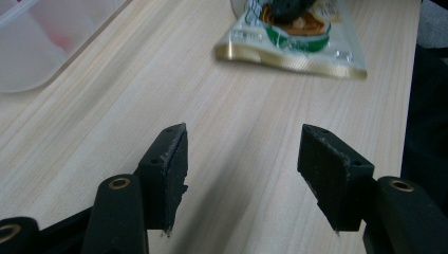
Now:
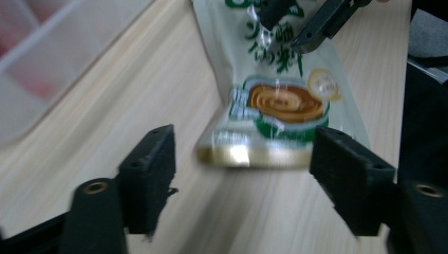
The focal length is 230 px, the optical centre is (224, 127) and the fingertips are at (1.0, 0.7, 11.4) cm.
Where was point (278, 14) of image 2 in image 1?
out of view
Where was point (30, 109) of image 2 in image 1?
[51, 58]
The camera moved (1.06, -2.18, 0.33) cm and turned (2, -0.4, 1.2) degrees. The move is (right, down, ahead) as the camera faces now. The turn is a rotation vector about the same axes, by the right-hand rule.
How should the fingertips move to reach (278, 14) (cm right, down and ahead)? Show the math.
Match in image 1: out of view, so can't triangulate
Estimated depth ~ 15.3 cm
Right of the camera = (x - centre x) * depth / focal length = (278 - 224) * 15.3 / 230 = 3.6 cm
Down from the camera = (y - centre y) * depth / focal length = (14 - 127) * 15.3 / 230 = -7.5 cm
From the fingertips = (right, down, depth) - fingertips = (3.6, -7.5, 15.3) - (1.0, 0.7, 11.4) = (2.6, -8.2, 3.9) cm
Between the fingers? no
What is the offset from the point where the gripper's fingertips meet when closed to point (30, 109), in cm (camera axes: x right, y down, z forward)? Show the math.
Match in image 1: (51, 58)
Lens distortion: small
Without the rotation = (51, 58) rotated by (-2, 0.4, -1.2) degrees = (54, 71)
Parallax in y = 71 - 109 = -38 px
Pixels from centre = 71 - 127 = -56 px
Depth = (focal length * move down - pixels from centre * move ahead) / parallax = (230 * (-2.18) - (-56) * 0.33) / (-38) = (-501.4 - (-18.48)) / (-38) = -482.92 / (-38) = 12.7 cm
Right of the camera = (x - centre x) * depth / focal length = (30 - 224) * 12.7 / 230 = -10.7 cm
Down from the camera = (y - centre y) * depth / focal length = (109 - 127) * 12.7 / 230 = -1.0 cm
From the fingertips = (right, down, depth) - fingertips = (-10.7, -1.0, 12.7) - (1.0, 0.7, 11.4) = (-11.7, -1.7, 1.3) cm
Between the fingers? no
